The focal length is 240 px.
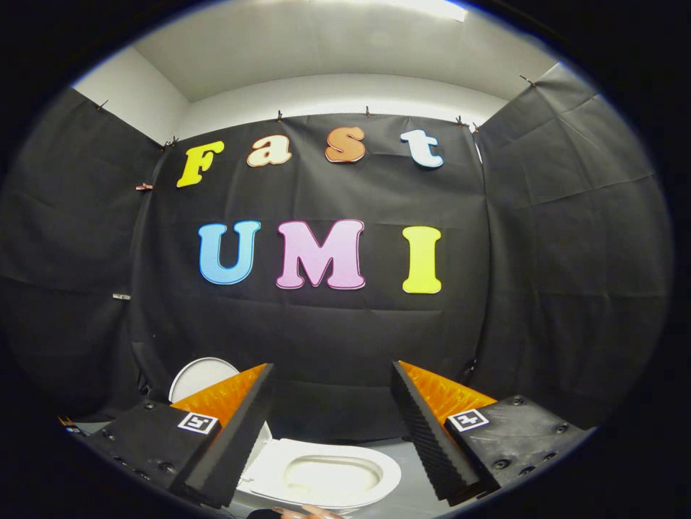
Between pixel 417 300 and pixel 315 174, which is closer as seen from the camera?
pixel 417 300

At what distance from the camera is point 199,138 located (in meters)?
1.116

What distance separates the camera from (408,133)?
1055 mm

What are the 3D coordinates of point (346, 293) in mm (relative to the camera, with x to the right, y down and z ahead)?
(5, 146, 871)

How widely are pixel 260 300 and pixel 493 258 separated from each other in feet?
3.281

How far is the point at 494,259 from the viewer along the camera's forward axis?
2.869 ft

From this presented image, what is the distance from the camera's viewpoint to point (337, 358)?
81.5 cm

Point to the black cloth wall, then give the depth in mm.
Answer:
(315, 331), 840 mm

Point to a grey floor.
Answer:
(402,461)

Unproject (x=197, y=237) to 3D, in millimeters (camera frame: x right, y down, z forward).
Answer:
(-695, -127, 954)

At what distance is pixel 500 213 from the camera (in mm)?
881

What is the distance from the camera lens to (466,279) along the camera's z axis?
34.86 inches

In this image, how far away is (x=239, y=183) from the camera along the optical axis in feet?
3.314

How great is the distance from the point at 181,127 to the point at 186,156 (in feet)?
2.234

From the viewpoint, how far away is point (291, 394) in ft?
2.577

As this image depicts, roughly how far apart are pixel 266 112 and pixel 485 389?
7.087 feet

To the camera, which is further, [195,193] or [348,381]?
[195,193]

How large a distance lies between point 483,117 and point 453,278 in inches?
53.40
